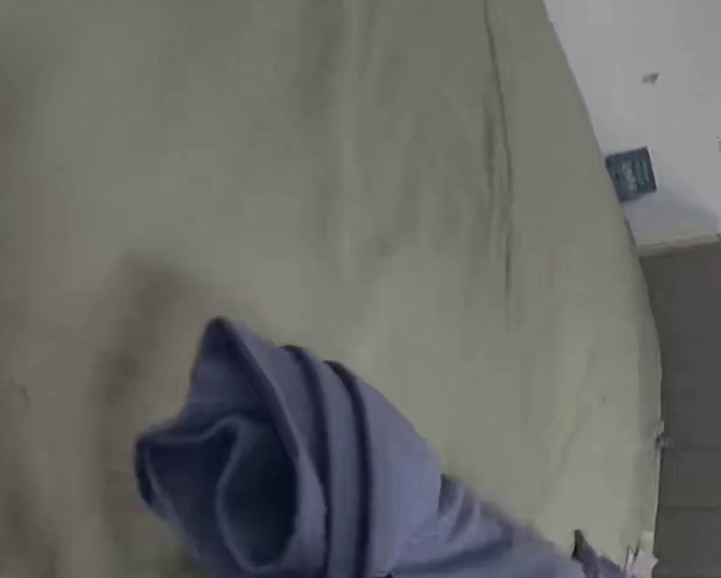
- Find the distance between point (673,204) and the camera. Answer in cm.
- 143.4 centimetres.
- Any idea how far point (575,100) is from point (513,90)? Answer in cm.
- 57.9 centimetres.
- Roughly how far is point (702,328) from point (623,337) in the actual scene? Answer in cm.
- 51.7 centimetres.
- Is the camera closer to point (702,328) than to point (558,204)? Write 1 for yes and 0 for no.
- 0
- Camera distance of point (575,100)? Answer in cm.
- 95.3 centimetres.
- Can you measure point (673,204) to point (558,204)? Answer in cm.
- 119.0 centimetres.
- Is it point (660,158) or point (513,90) that's closer to the camera?
- Point (513,90).
